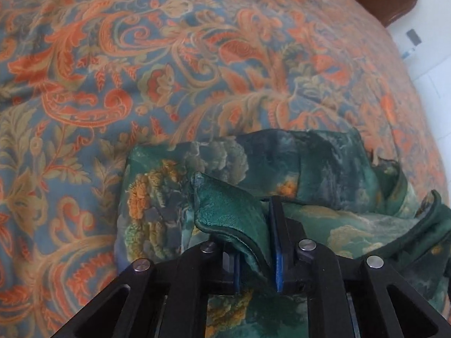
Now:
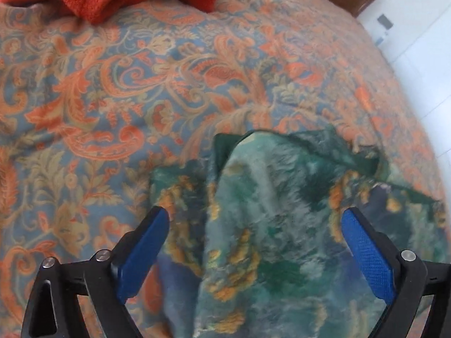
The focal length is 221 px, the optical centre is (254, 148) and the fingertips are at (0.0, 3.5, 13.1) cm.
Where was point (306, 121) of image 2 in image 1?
[328, 120]
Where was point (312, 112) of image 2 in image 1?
[335, 112]
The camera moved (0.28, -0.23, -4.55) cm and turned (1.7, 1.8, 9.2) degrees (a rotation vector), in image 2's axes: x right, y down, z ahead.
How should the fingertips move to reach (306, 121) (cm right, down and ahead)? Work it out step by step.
In image 1: (328, 120)
Lens distortion: small
Corrected for the turn = (328, 120) rotated by (-1.7, -1.8, -9.2) degrees = (315, 116)
Disparity in x = 315 - 306 = 9 px, too small to triangulate
Depth by eye ≈ 34.1 cm
Right of the camera ≈ 8.4 cm
Down from the camera ≈ -4.2 cm
From the fingertips = (right, down, depth) - fingertips = (8.4, -4.2, 34.1) - (0.0, 3.5, 13.1) = (8.4, -7.7, 21.0) cm
Between the fingers? no
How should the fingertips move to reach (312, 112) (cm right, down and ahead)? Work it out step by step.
In image 1: (335, 112)
Lens distortion: small
Corrected for the turn = (335, 112) rotated by (-1.7, -1.8, -9.2) degrees = (321, 107)
Disparity in x = 321 - 312 = 9 px, too small to triangulate
Depth by eye ≈ 36.1 cm
Right of the camera ≈ 9.9 cm
Down from the camera ≈ -6.1 cm
From the fingertips = (right, down, depth) - fingertips = (9.9, -6.1, 36.1) - (0.0, 3.5, 13.1) = (9.9, -9.6, 23.0) cm
Between the fingers? no
